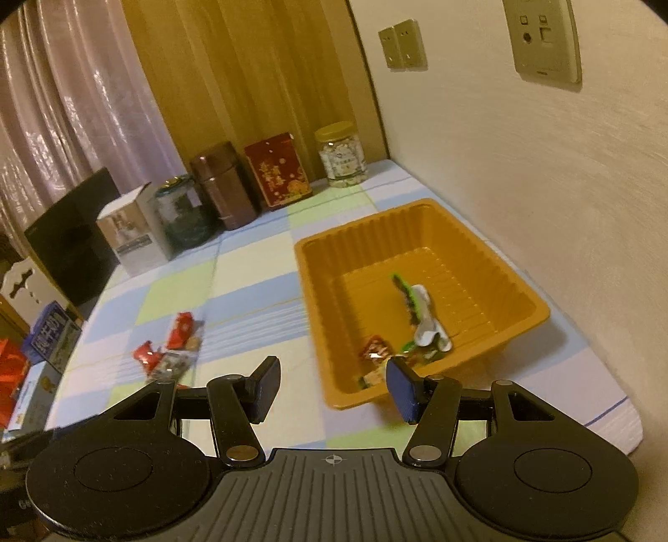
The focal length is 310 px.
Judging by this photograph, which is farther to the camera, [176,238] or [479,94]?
[176,238]

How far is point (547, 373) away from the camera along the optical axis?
0.25 metres

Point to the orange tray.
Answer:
[317,267]

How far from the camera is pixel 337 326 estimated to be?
0.35 m

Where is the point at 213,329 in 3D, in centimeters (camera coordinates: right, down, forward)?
(-18.0, 6.2, 45.0)

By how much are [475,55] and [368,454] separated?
1.307 ft

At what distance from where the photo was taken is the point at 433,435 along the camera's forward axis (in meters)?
0.06

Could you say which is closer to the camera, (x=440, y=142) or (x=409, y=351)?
(x=409, y=351)

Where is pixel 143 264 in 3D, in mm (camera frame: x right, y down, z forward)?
(-462, -61, 670)

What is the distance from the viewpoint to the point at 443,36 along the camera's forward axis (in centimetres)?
29.2

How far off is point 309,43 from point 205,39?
243 millimetres

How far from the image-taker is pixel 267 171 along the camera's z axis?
0.64 m

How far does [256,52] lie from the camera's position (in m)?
0.54

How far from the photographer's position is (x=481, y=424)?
22.9 centimetres

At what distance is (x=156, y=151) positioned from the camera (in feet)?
4.33

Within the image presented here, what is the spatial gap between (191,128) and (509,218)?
691mm

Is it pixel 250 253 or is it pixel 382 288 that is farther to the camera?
pixel 250 253

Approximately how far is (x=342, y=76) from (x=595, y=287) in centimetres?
67.6
